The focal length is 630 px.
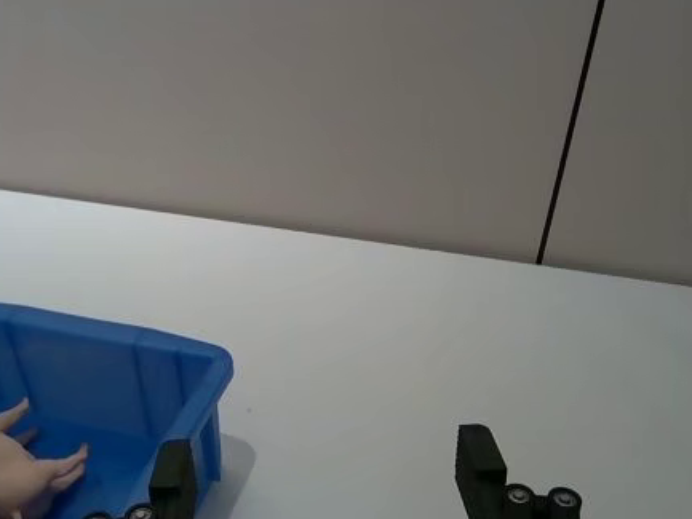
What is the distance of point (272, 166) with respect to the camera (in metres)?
0.514

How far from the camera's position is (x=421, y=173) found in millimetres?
491

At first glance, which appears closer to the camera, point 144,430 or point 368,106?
point 144,430

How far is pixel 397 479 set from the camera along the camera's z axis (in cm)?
32.6

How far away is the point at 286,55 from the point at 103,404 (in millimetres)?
280

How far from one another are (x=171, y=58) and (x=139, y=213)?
0.134 meters

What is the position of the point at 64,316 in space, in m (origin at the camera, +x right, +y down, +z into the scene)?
(-0.145, 0.030, 0.315)

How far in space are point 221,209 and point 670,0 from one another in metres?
0.355

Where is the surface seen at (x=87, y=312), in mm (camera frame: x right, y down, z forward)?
(-181, 37, 428)

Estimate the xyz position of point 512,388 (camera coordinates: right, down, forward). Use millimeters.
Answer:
(100, 79, 385)

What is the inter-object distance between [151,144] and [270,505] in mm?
333

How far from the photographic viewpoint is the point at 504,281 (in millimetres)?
470

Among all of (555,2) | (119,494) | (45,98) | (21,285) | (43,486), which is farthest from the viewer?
(45,98)

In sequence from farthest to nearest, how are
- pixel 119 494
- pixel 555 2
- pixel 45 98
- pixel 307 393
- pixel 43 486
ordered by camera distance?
pixel 45 98 → pixel 555 2 → pixel 307 393 → pixel 119 494 → pixel 43 486

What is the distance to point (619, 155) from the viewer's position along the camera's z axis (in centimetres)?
44.9

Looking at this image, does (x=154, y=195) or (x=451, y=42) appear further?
(x=154, y=195)

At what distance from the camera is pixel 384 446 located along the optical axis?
0.344 metres

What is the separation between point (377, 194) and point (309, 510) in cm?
27.2

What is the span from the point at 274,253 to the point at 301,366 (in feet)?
0.414

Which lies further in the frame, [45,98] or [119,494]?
[45,98]

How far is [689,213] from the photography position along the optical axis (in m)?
0.458

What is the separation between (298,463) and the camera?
330 millimetres

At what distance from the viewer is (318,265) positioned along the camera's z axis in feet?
1.580
